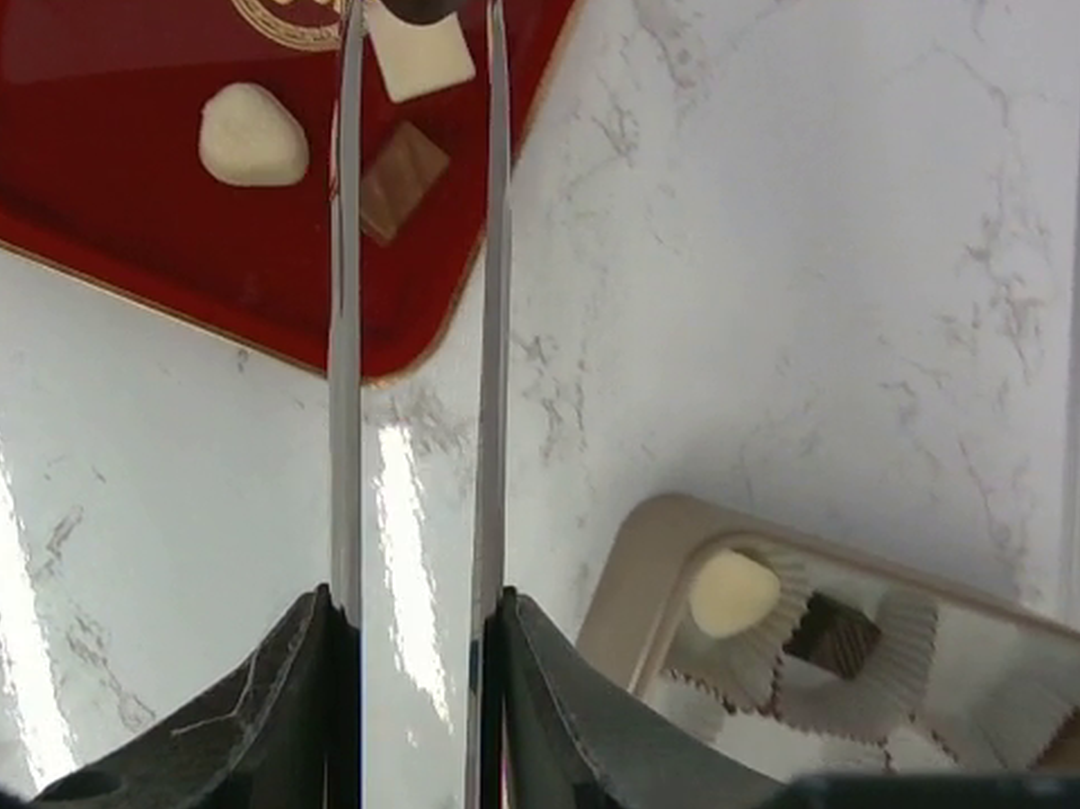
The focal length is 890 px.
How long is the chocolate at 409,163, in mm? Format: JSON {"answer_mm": 34}
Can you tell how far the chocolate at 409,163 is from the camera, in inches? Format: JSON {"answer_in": 11}
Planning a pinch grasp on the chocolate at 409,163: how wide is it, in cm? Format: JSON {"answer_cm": 2}
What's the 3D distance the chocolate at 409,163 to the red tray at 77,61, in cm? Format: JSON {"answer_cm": 11}
